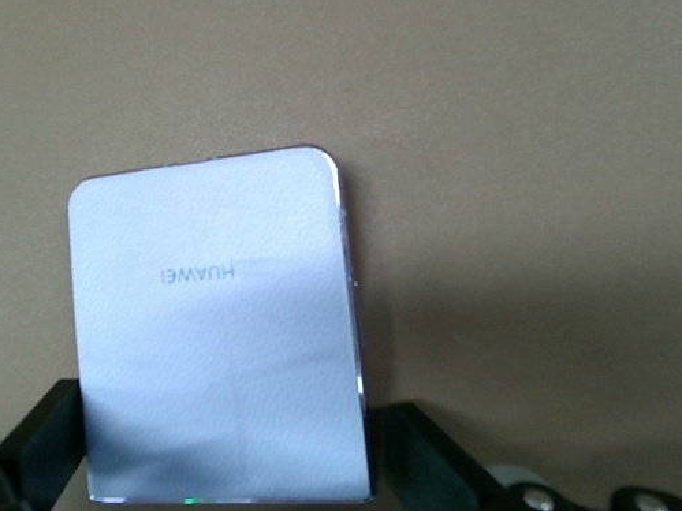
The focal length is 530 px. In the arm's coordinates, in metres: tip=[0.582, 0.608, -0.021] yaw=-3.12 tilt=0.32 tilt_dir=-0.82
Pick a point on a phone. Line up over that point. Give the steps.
Phone: at (219, 325)
Spot straight below the gripper: (246, 396)
Gap right in the picture ≈ 0.003 m
Gap up in the picture ≈ 0.025 m
Picture right, in the arm's axes = (cos(yaw), sin(yaw)) = (cos(-3.12), sin(-3.12)) = (-1.000, -0.022)
Picture up, in the arm's axes = (-sin(yaw), cos(yaw)) = (0.022, -1.000)
Move = gap right · picture right + gap up · picture up = 0.003 · (-1.000, -0.022) + 0.025 · (0.022, -1.000) = (-0.002, -0.025) m
Goal = tip + move = (0.582, 0.608) + (-0.002, -0.025) = (0.580, 0.583) m
Distance to move = √((-0.002)² + (-0.025)²) = 0.025 m
Lined up to begin with (within 0.02 m)? 0.025 ≥ 0.02, so no
